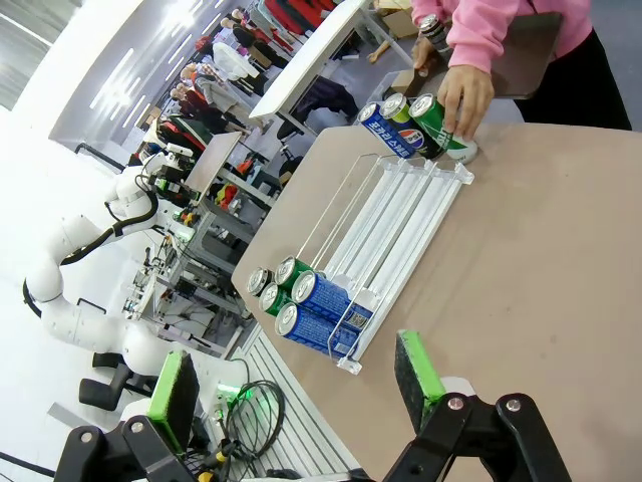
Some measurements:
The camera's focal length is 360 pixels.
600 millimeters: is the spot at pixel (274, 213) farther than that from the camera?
Yep

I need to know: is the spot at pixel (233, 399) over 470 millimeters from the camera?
Yep

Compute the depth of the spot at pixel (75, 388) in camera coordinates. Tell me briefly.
Around 2663 millimeters.

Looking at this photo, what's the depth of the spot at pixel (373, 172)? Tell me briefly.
805 millimeters from the camera.

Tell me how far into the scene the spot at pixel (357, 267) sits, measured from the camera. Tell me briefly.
The spot at pixel (357, 267) sits about 679 millimeters away.

